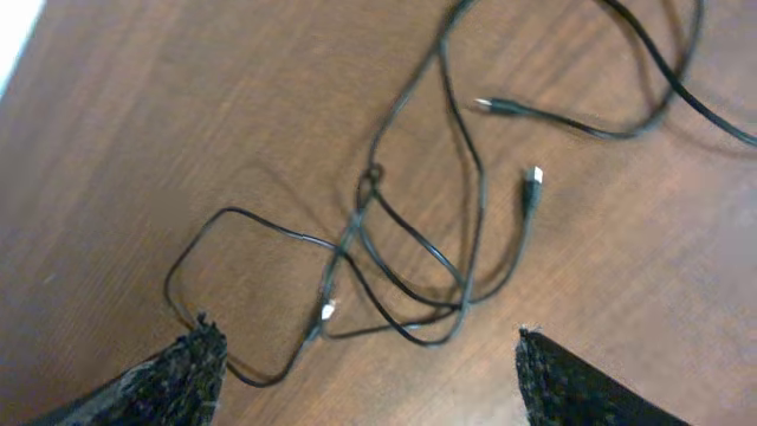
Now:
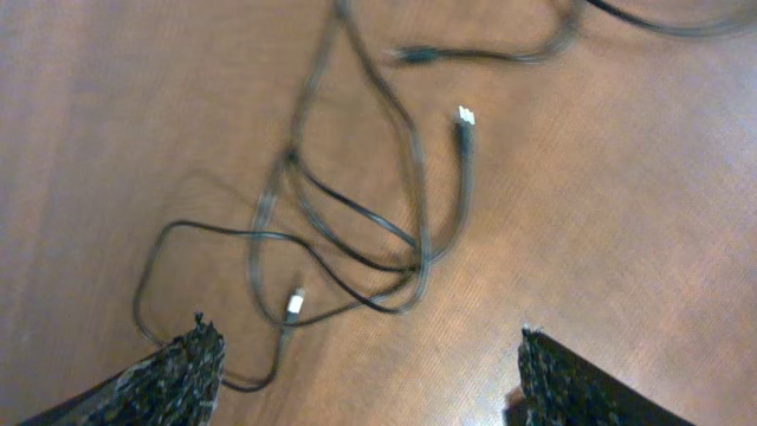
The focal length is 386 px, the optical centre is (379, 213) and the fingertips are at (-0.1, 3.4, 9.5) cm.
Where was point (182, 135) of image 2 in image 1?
[253, 126]
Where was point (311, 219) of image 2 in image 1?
[360, 235]
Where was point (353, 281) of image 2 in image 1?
[387, 304]
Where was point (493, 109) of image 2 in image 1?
[564, 175]
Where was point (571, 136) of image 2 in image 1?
[635, 219]
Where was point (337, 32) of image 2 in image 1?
[430, 68]
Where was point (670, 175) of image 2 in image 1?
[725, 277]
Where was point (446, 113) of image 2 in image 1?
[519, 167]
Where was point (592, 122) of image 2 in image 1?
[658, 210]
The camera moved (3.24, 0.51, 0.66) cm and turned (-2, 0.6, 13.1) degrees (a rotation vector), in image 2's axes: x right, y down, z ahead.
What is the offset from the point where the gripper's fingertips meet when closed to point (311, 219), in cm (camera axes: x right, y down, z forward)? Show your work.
In image 1: (360, 235)
Lens distortion: small
Corrected for the turn = (360, 235) rotated by (2, -0.6, -13.1) degrees = (360, 226)
Parallax in x = 360 - 311 = 49 px
Pixels from centre = 360 - 379 = -19 px
Depth = (focal length * move right - pixels from centre * move ahead) / parallax = (386 * 3.24 - (-19) * 0.66) / 49 = (1250.64 - (-12.54)) / 49 = 1263.18 / 49 = 25.8 cm
Right of the camera = (x - centre x) * depth / focal length = (311 - 379) * 25.8 / 386 = -4.5 cm
Down from the camera = (y - centre y) * depth / focal length = (219 - 213) * 25.8 / 386 = 0.4 cm
Offset = (right, down, depth) - fingertips = (-4.5, 0.4, 25.8) - (-0.1, 3.4, 9.5) = (-4.4, -3.0, 16.3) cm
Between the fingers? no
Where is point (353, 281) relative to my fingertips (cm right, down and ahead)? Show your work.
In image 1: (387, 304)
Lens distortion: small
Corrected for the turn = (387, 304) rotated by (2, -0.6, -13.1) degrees = (402, 286)
Parallax in x = 402 - 353 = 49 px
Pixels from centre = 402 - 379 = 23 px
Depth = (focal length * move right - pixels from centre * move ahead) / parallax = (386 * 3.24 - 23 * 0.66) / 49 = (1250.64 - 15.18) / 49 = 1235.46 / 49 = 25.2 cm
Right of the camera = (x - centre x) * depth / focal length = (353 - 379) * 25.2 / 386 = -1.7 cm
Down from the camera = (y - centre y) * depth / focal length = (281 - 213) * 25.2 / 386 = 4.4 cm
Offset = (right, down, depth) - fingertips = (-1.7, 4.4, 25.2) - (-0.1, 3.4, 9.5) = (-1.6, 1.0, 15.7) cm
Between the fingers? no
